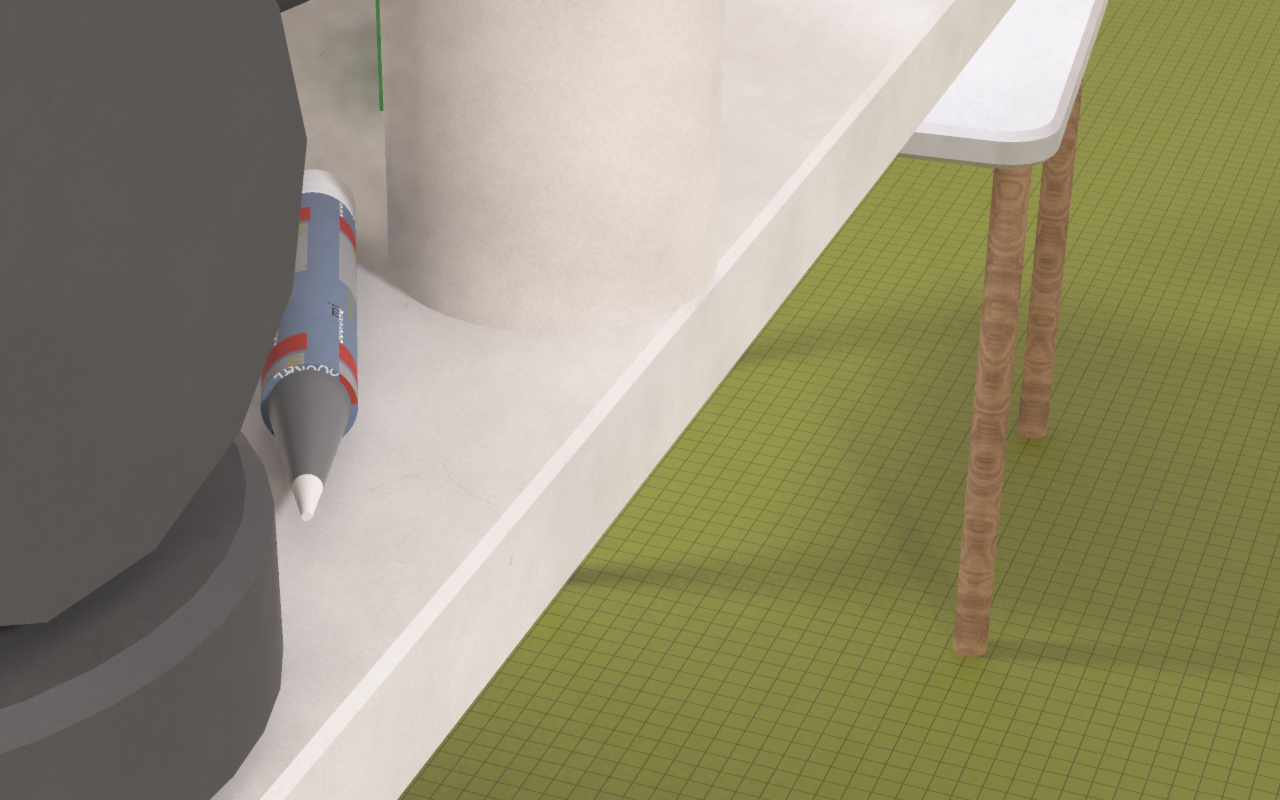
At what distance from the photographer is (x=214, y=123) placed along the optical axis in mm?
352

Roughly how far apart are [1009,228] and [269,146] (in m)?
1.564

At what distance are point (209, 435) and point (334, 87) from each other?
277mm

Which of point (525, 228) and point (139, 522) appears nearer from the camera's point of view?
point (139, 522)

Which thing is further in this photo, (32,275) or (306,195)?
(306,195)

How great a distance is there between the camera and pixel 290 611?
0.425m

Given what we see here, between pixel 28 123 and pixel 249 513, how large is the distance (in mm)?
87

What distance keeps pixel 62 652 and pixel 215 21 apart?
0.089 meters

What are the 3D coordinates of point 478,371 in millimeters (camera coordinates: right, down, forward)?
(-32, -6, 501)

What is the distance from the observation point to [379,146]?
1.969ft

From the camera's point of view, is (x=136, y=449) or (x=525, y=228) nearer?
(x=136, y=449)

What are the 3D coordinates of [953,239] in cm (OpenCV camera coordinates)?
(34.4, -17.6, 278.7)

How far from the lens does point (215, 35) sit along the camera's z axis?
347 mm

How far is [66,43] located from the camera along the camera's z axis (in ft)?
1.054

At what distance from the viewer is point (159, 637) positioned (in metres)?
0.356

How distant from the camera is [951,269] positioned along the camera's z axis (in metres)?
2.720

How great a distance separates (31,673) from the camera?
1.138 ft

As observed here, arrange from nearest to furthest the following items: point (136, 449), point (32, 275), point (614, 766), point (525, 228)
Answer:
point (32, 275) → point (136, 449) → point (525, 228) → point (614, 766)

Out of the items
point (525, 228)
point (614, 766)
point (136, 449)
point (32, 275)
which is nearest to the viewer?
point (32, 275)

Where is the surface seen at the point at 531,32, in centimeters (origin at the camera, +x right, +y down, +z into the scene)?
(-2.1, -7.0, 48.6)

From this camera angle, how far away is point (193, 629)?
36.1 centimetres

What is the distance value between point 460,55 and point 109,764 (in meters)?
0.188

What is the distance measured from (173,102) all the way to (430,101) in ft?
0.530
